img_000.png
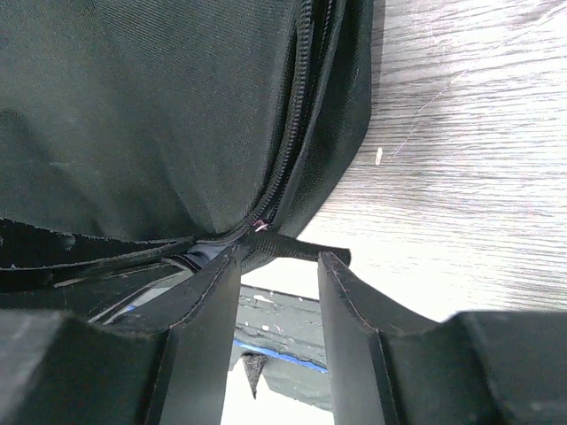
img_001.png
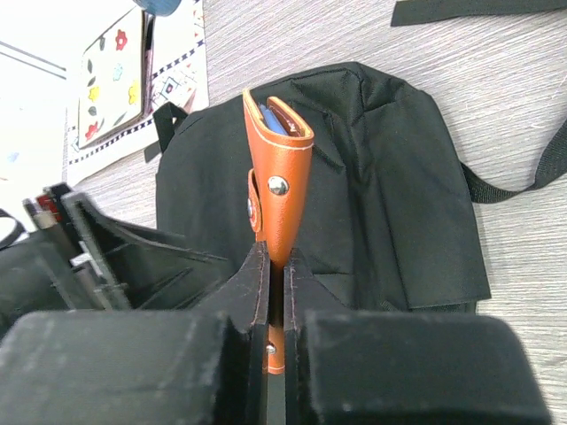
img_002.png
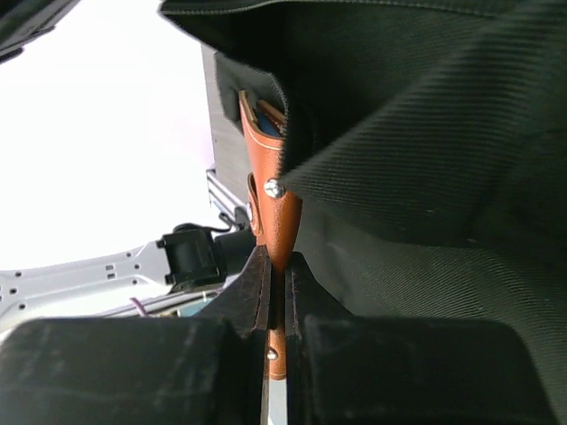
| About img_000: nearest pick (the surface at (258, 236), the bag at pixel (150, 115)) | surface at (258, 236) |
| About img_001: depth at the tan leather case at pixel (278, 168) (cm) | 10.5 |
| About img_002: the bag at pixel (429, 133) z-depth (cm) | 8.3 |
